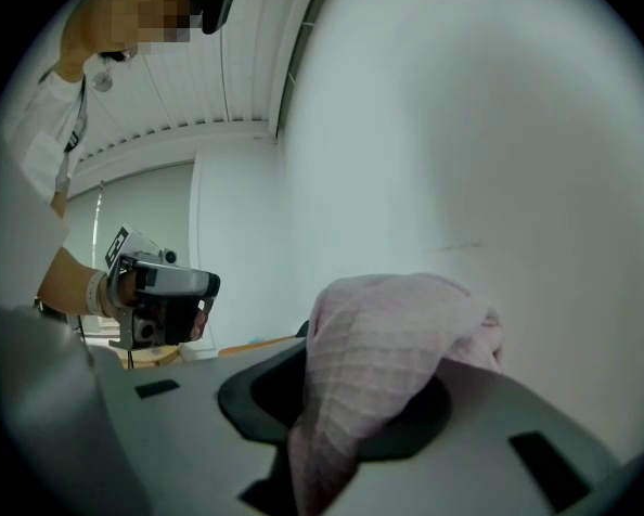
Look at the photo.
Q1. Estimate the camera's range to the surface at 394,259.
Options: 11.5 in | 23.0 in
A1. 11.5 in

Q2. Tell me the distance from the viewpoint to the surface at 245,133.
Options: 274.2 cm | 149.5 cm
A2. 149.5 cm

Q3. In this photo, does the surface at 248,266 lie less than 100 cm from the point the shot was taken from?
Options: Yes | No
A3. No

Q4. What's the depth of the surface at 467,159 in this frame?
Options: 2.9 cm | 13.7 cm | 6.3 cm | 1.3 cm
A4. 13.7 cm

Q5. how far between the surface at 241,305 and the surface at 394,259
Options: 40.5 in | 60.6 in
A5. 60.6 in

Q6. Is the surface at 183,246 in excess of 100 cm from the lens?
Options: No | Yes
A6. Yes

